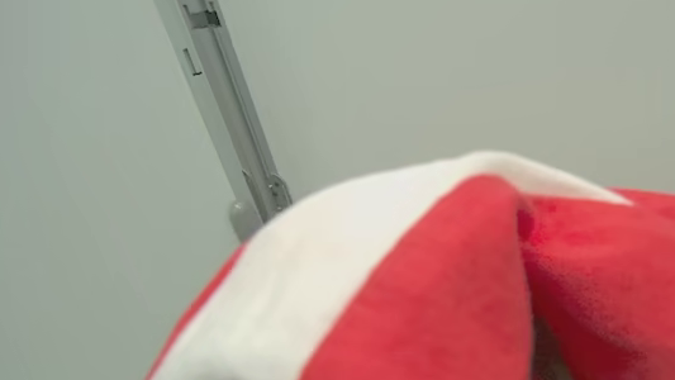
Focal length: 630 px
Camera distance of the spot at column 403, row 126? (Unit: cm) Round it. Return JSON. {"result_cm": 92}
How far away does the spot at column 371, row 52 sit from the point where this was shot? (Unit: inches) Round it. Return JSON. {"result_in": 35}
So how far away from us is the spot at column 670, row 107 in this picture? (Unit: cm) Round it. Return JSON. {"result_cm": 67}
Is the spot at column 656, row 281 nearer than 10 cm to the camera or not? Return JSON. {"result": true}
